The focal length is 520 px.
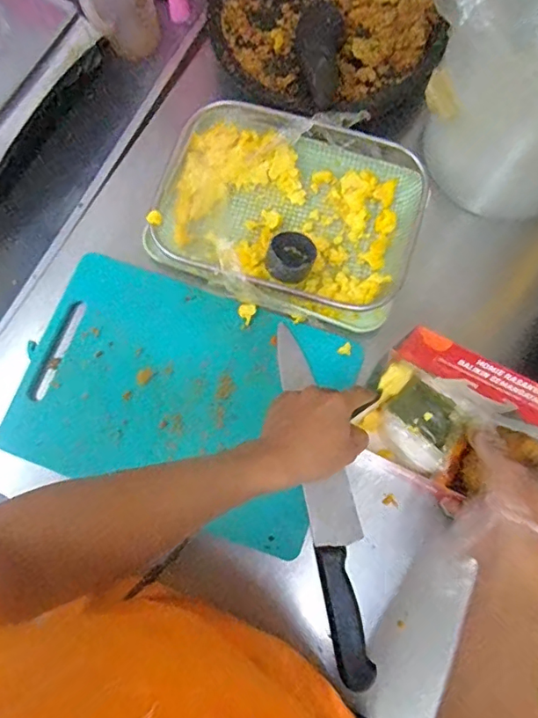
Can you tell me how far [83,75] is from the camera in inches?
25.91

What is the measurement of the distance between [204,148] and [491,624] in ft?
1.825

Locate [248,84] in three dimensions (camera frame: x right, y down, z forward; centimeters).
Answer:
(-2.5, -32.9, 62.9)

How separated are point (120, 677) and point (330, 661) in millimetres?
341

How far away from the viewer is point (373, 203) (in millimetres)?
628

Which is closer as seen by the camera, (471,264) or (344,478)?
(344,478)

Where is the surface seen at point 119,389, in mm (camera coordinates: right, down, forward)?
(-165, 34, 580)

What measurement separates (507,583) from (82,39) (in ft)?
2.403

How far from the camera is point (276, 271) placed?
0.587 meters

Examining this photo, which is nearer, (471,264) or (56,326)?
(56,326)

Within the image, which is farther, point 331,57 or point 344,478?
point 331,57

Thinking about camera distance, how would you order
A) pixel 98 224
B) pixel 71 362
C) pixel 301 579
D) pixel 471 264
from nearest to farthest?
pixel 301 579, pixel 71 362, pixel 98 224, pixel 471 264

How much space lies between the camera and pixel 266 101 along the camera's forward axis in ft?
2.035

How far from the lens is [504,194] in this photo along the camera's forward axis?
24.44 inches

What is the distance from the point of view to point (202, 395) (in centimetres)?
58.0

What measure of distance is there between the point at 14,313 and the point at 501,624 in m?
0.584

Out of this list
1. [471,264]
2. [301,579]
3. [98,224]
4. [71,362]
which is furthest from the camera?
[471,264]

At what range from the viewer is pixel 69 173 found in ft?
2.255

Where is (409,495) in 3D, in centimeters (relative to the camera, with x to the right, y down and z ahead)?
(14.9, 14.6, 55.7)

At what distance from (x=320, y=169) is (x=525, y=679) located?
54.4 centimetres

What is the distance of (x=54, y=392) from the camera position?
584 mm

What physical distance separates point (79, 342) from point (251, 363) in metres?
0.197

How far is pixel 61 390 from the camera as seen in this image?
1.914 ft
